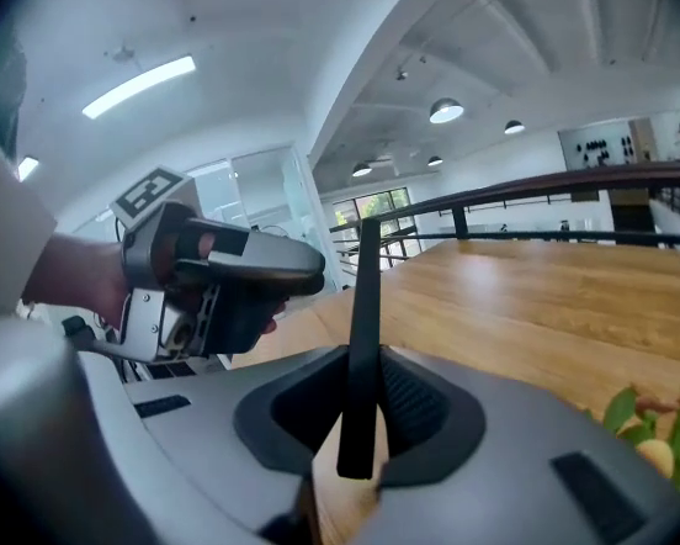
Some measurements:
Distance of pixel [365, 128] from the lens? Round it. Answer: Its depth is about 3.7 meters.
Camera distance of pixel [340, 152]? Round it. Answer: Depth: 4.5 meters.
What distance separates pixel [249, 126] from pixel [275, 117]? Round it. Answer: 0.4 meters or so.
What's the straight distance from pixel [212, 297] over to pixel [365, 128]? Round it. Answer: It comes to 5.0 meters.
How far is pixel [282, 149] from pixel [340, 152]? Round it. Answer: Around 2.8 meters, point to point.
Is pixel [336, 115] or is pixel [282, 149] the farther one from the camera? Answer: I'd go with pixel [282, 149].
